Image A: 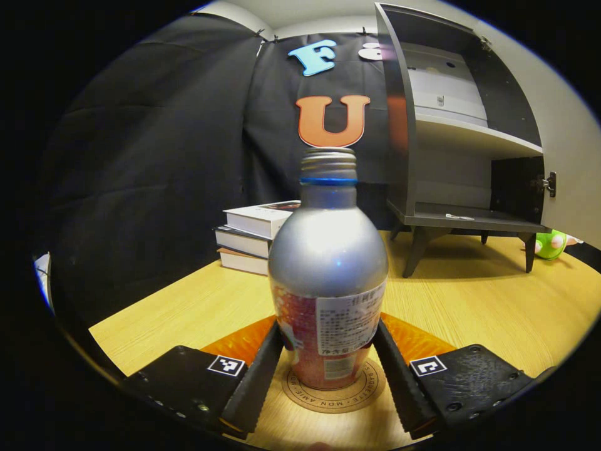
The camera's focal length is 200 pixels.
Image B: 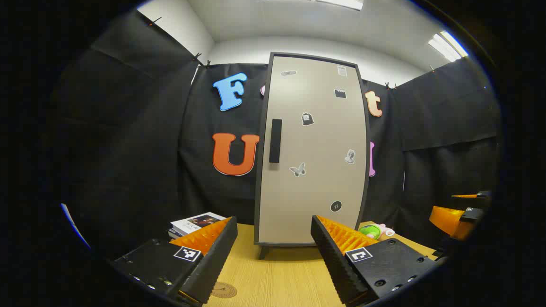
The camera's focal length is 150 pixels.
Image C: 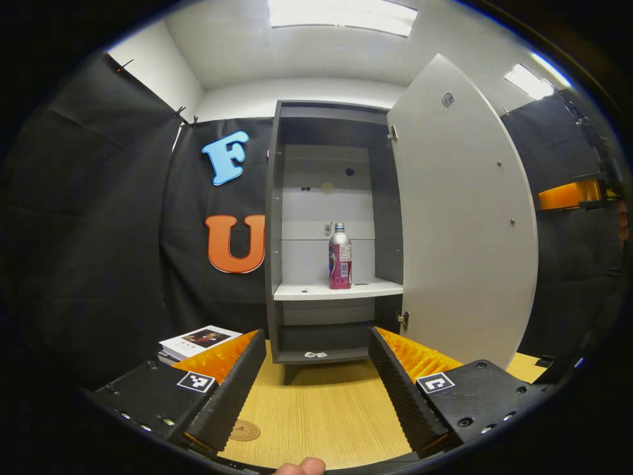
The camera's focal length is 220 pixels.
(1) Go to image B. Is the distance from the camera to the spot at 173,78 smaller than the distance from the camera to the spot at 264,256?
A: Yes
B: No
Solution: B
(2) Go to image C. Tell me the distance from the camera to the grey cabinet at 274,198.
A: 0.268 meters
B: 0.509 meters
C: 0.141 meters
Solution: B
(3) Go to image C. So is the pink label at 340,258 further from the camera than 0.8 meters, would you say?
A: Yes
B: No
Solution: B
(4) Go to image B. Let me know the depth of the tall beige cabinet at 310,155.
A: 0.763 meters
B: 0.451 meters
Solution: B
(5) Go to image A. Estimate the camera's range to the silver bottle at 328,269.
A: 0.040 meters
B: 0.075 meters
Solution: B
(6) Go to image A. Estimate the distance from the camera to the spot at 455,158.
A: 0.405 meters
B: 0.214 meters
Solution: A
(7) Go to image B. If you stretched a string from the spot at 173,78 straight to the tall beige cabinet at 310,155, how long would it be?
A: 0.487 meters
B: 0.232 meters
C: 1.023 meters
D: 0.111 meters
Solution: C
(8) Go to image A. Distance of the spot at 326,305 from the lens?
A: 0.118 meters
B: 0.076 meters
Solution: B
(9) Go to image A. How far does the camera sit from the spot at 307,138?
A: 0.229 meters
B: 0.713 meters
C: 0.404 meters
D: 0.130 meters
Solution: B
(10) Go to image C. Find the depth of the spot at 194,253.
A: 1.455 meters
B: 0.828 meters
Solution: B
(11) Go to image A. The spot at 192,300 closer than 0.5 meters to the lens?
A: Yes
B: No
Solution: A
